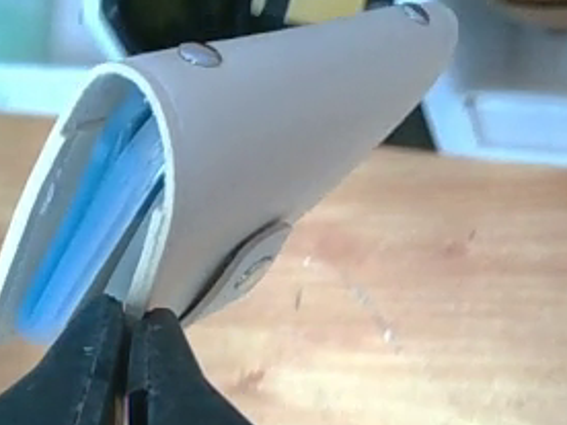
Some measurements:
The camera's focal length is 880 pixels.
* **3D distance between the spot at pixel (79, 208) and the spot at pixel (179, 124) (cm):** 2.6
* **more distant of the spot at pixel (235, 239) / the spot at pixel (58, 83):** spot at pixel (58, 83)
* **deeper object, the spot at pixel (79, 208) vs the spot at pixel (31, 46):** spot at pixel (31, 46)
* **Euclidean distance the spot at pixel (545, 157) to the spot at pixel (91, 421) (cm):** 22.8
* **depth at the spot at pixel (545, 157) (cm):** 28.9
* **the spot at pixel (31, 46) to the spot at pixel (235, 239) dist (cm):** 31.9
